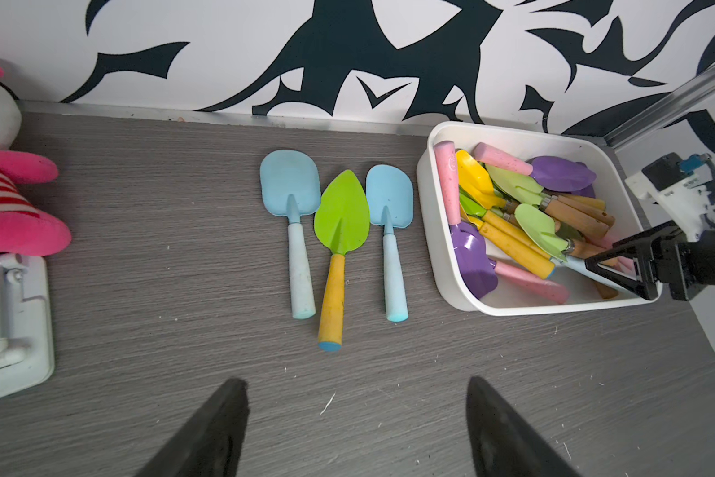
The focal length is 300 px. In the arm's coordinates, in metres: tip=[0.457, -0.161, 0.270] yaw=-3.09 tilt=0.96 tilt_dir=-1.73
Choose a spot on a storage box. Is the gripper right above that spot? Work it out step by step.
Storage box: pixel (447, 276)
Going straight down, the gripper lands at: (279, 388)
Offset right in the picture ≈ 0.183 m
Offset up in the picture ≈ 0.114 m
Picture right, in the arm's axes = (cos(yaw), sin(yaw)) = (cos(-3.09), sin(-3.09)) = (-0.999, -0.052)
Picture up, in the arm's axes = (-sin(yaw), cos(yaw)) = (0.052, -0.999)
Move = offset right × picture right + offset up × picture up = 0.183 × (-0.999, -0.052) + 0.114 × (0.052, -0.999) = (-0.177, -0.123) m
New position = tip + move = (0.457, -0.161) + (-0.177, -0.123) = (0.280, -0.284) m
Length of the move = √((-0.177)² + (-0.123)²) = 0.216 m
Lined up (within 0.02 m)? 0.216 ≥ 0.02, so no
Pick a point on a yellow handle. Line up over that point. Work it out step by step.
Yellow handle: pixel (333, 295)
Going straight down, the gripper lands at: (279, 388)
Offset right in the picture ≈ 0.048 m
Offset up in the picture ≈ 0.087 m
Picture right, in the arm's axes = (cos(yaw), sin(yaw)) = (cos(-3.09), sin(-3.09)) = (-0.999, -0.052)
Picture up, in the arm's axes = (-sin(yaw), cos(yaw)) = (0.052, -0.999)
Move = offset right × picture right + offset up × picture up = 0.048 × (-0.999, -0.052) + 0.087 × (0.052, -0.999) = (-0.043, -0.089) m
New position = tip + move = (0.457, -0.161) + (-0.043, -0.089) = (0.414, -0.250) m
Length of the move = √((-0.043)² + (-0.089)²) = 0.099 m
Lined up before moving (within 0.02 m)? 0.099 ≥ 0.02, so no
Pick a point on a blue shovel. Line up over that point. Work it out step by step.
Blue shovel: pixel (288, 170)
Going straight down, the gripper lands at: (279, 388)
Offset right in the picture ≈ -0.014 m, ignoring height (the point only appears right of the landing spot because of the viewpoint)
Offset up in the picture ≈ 0.235 m
Picture right, in the arm's axes = (cos(yaw), sin(yaw)) = (cos(-3.09), sin(-3.09)) = (-0.999, -0.052)
Picture up, in the arm's axes = (-sin(yaw), cos(yaw)) = (0.052, -0.999)
Move = offset right × picture right + offset up × picture up = -0.014 × (-0.999, -0.052) + 0.235 × (0.052, -0.999) = (0.026, -0.234) m
New position = tip + move = (0.457, -0.161) + (0.026, -0.234) = (0.483, -0.395) m
Length of the move = √(0.026² + (-0.234)²) = 0.235 m
Lined up before moving (within 0.02 m)? 0.235 ≥ 0.02, so no
